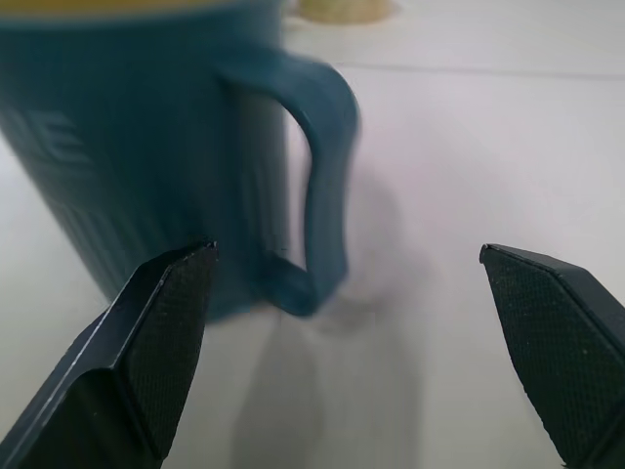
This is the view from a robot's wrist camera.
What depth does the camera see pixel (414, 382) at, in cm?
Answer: 11.5 centimeters
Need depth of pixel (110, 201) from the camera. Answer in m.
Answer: 0.092 meters
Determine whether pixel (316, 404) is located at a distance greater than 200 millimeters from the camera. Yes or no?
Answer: no
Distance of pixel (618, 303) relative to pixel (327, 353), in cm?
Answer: 7.8 centimeters
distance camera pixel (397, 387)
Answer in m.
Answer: 0.114 meters
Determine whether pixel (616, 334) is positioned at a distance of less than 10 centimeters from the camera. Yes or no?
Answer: yes
